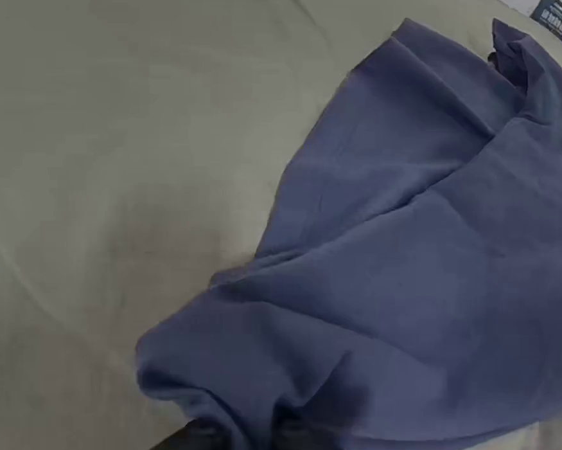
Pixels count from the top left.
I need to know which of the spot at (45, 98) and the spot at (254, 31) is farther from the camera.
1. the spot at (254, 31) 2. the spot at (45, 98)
1
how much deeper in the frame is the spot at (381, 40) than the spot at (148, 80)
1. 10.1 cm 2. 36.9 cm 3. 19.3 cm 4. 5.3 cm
1
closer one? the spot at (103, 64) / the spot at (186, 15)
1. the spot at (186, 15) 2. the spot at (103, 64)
2
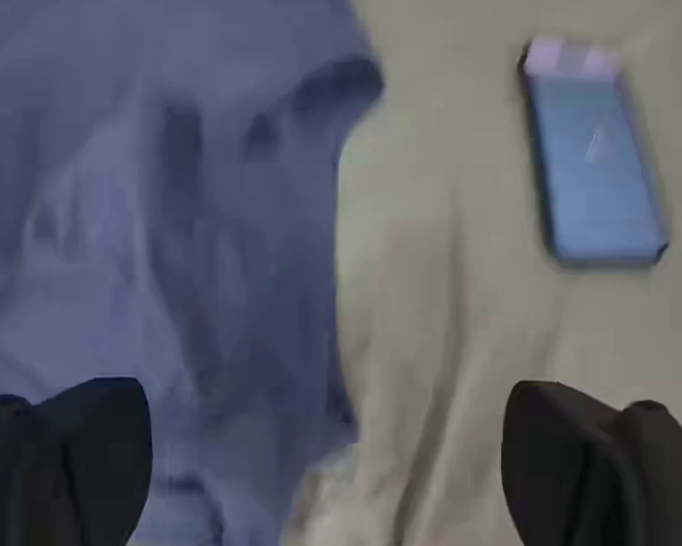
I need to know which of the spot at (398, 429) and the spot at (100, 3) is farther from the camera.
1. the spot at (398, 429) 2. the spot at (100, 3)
2
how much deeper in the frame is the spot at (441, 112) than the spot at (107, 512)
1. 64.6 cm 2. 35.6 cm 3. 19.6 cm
3
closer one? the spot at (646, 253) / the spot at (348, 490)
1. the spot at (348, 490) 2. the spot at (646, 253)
1
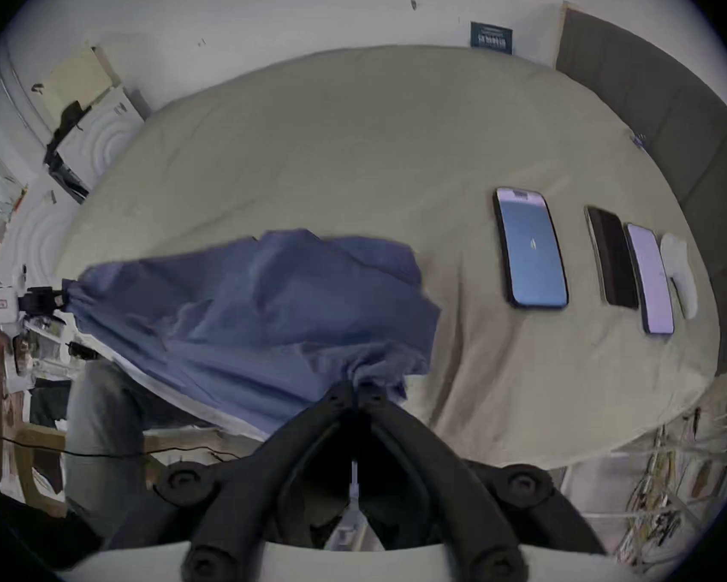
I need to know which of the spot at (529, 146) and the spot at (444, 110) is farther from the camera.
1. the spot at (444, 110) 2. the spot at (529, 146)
1
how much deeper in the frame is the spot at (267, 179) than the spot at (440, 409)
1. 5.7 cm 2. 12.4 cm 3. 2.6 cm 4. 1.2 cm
2
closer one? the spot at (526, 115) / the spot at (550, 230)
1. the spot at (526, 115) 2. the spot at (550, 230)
2
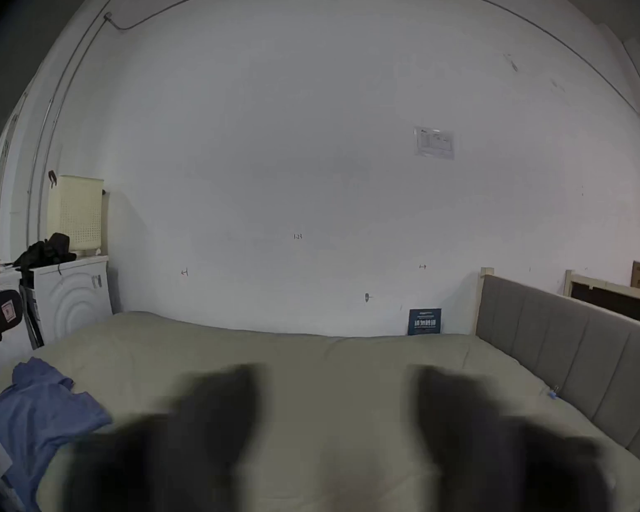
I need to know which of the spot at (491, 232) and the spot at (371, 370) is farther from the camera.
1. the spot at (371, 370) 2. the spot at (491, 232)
2
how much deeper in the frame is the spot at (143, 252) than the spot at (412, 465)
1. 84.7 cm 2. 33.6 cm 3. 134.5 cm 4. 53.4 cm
1
